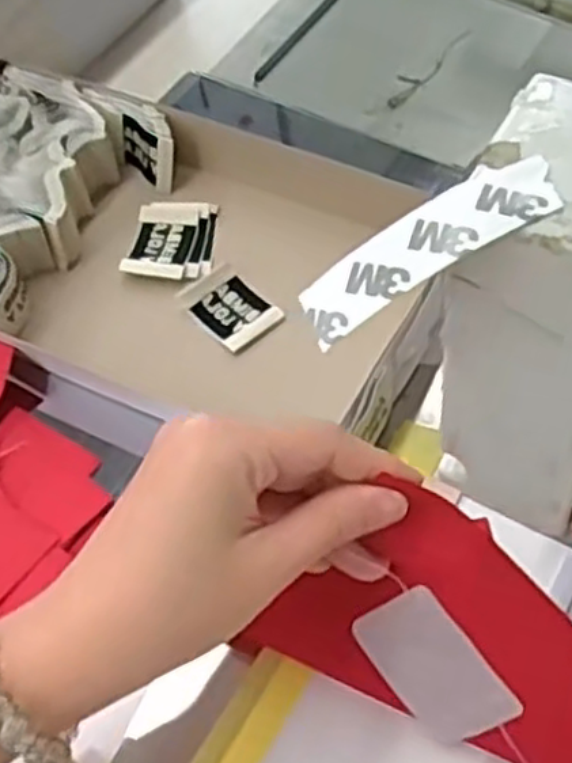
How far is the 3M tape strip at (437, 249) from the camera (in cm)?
19.1
